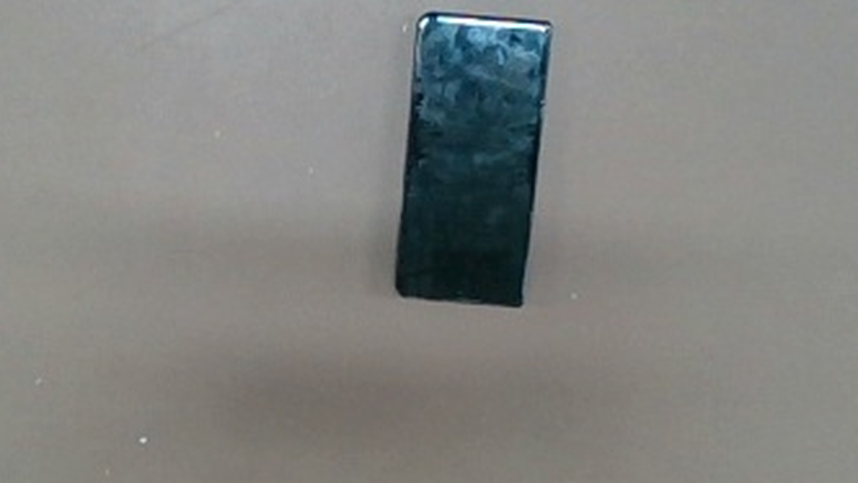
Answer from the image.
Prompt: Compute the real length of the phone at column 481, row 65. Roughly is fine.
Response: 157 mm

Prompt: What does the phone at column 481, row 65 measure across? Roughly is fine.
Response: 71 mm

